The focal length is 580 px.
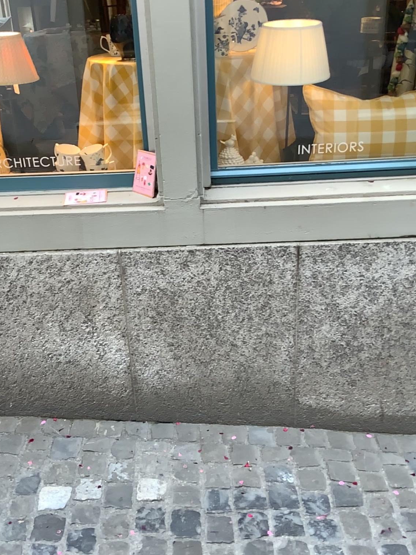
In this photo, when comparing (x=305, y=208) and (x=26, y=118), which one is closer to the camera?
(x=305, y=208)

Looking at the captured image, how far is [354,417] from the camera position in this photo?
2.30 meters

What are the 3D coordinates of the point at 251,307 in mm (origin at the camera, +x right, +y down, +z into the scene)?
(154, 107, 2094)

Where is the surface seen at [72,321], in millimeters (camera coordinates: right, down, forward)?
(-492, 159, 2112)

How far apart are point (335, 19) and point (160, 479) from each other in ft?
7.65

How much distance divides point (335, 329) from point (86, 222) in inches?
38.3

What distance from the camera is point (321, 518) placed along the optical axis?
1.93m

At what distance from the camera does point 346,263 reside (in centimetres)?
203

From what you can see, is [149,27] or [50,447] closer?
[149,27]

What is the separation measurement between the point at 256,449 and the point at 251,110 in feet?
4.24

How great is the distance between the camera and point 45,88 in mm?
3385

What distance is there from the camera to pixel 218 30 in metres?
2.39

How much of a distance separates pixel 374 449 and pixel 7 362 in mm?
1418

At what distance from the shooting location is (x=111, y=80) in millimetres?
2196

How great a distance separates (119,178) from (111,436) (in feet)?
3.16

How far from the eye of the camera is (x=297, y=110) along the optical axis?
2.45 metres

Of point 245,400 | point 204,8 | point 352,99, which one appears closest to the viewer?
point 204,8

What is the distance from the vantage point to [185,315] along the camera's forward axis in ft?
6.91

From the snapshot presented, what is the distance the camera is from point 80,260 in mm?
2017

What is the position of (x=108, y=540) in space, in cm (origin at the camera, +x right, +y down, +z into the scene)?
(-30, 80, 180)

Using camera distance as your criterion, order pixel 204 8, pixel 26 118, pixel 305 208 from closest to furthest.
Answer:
1. pixel 204 8
2. pixel 305 208
3. pixel 26 118

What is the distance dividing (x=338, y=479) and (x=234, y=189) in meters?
1.08
